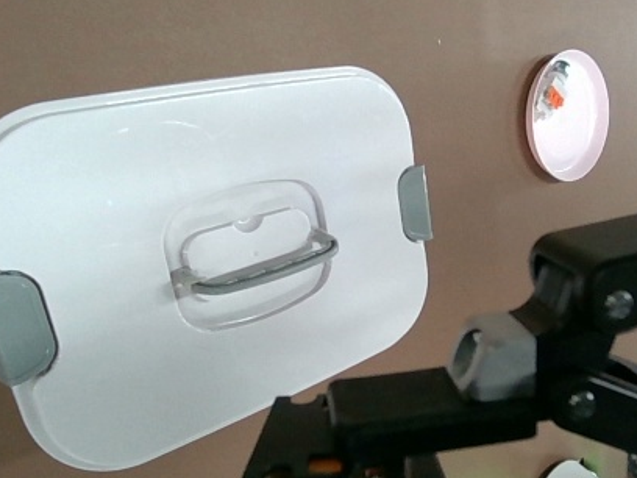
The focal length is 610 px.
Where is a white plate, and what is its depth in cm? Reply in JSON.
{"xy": [565, 135], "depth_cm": 87.3}
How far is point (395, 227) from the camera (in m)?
0.510
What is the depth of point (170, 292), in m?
0.397
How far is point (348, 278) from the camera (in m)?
0.489
